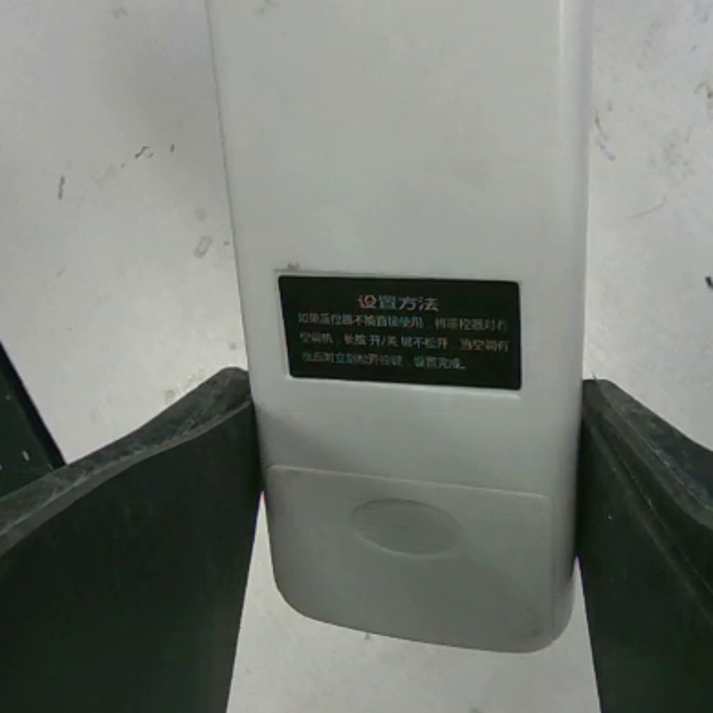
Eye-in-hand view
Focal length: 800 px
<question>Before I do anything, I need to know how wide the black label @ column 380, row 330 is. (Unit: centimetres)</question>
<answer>about 1.6 cm</answer>
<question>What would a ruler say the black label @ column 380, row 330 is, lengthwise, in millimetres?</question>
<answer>about 36 mm</answer>
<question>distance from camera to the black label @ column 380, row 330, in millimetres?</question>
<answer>about 118 mm</answer>
